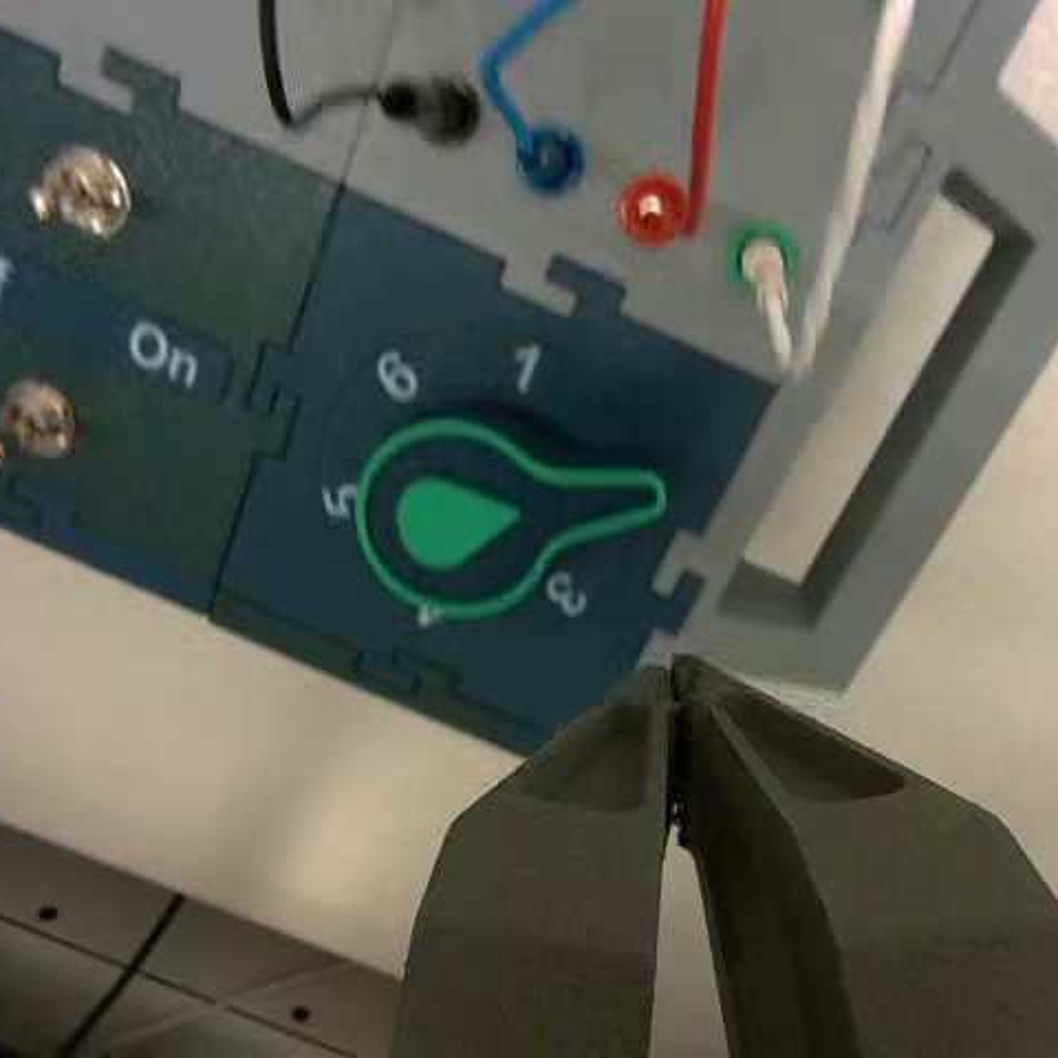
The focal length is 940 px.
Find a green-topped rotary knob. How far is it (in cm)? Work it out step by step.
Pixel: (450, 523)
Edge pixels: (478, 618), (525, 448)
Size in pixels = √((525 − 478)² + (618 − 448)²) = 176 px
Actual size ≈ 3.8 cm
Depth = focal length × actual size / size in pixels = 940 × 3.8 / 176 = 20.3 cm
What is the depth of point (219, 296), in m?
0.200
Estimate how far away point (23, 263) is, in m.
0.201
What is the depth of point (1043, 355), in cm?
18.8
